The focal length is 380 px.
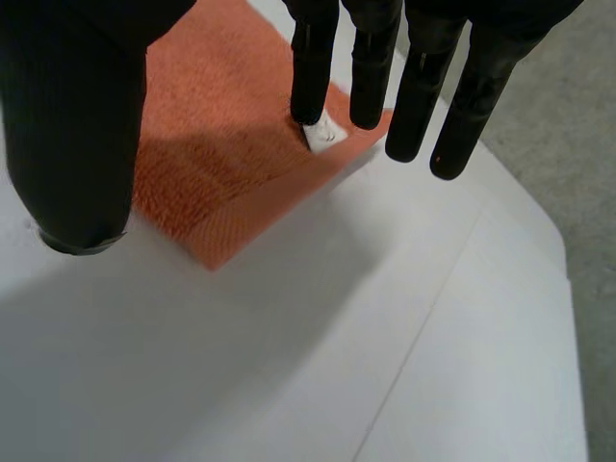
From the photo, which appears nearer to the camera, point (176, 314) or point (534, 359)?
point (176, 314)

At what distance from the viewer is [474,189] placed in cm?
38.3

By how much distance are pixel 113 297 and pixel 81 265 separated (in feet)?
0.044

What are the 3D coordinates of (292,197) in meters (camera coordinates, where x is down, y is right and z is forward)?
(-0.015, -0.006, 0.188)

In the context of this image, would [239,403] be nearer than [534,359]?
Yes

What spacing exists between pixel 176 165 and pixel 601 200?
1.894ft

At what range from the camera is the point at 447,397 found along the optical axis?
0.176m

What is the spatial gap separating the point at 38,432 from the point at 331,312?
10.6 centimetres

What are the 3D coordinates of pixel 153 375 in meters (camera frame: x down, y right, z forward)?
(0.042, -0.043, 0.107)

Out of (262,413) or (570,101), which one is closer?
(262,413)

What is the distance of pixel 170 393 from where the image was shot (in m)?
0.107

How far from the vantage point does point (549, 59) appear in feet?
1.602

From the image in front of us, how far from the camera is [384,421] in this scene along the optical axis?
0.147m

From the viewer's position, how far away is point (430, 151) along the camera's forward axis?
367mm

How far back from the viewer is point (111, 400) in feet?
0.320

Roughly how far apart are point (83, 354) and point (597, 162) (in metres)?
0.611

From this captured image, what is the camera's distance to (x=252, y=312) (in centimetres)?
13.9
